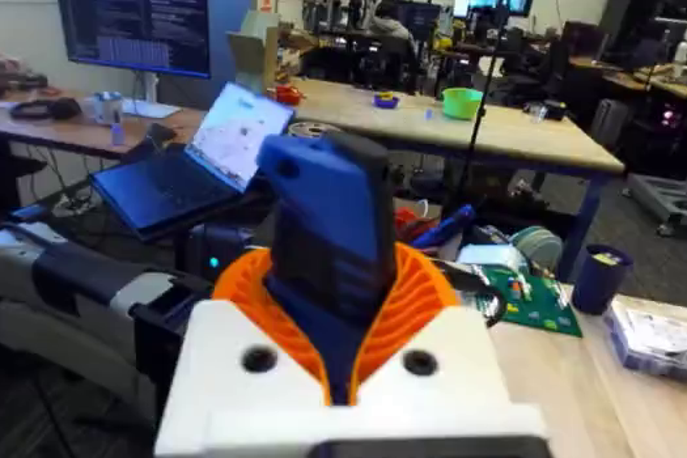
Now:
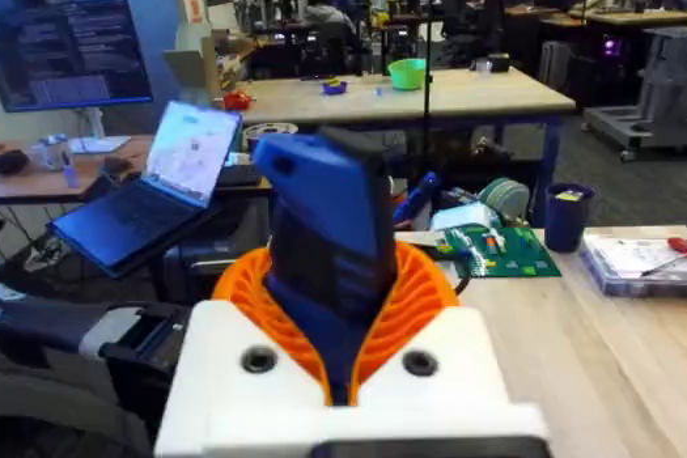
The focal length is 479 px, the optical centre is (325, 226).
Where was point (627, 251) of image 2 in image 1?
[654, 328]
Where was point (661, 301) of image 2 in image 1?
[681, 386]
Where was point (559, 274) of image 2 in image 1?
[580, 334]
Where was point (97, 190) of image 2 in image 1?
[139, 153]
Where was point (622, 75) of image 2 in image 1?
[675, 148]
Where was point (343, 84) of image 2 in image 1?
[395, 99]
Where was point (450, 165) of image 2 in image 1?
[488, 202]
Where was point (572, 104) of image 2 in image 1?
[620, 166]
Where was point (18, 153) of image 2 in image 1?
[72, 102]
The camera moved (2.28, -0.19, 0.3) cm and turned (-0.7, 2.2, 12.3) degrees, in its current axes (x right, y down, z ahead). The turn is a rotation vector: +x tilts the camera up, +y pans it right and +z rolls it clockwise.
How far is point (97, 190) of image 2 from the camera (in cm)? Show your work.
Match in image 1: (139, 153)
Lens distortion: small
Corrected for the turn = (139, 153) rotated by (0.7, -2.2, -12.3) degrees = (105, 190)
Parallax in x = 105 - 97 = 8 px, too small to triangulate
Depth by eye ~ 149.5 cm
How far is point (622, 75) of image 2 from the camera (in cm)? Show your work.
Match in image 1: (675, 148)
Lens distortion: small
Corrected for the turn = (675, 148) rotated by (0.7, -2.2, -12.3) degrees = (624, 75)
Parallax in x = 624 - 622 = 2 px, too small to triangulate
Depth by eye ~ 444.1 cm
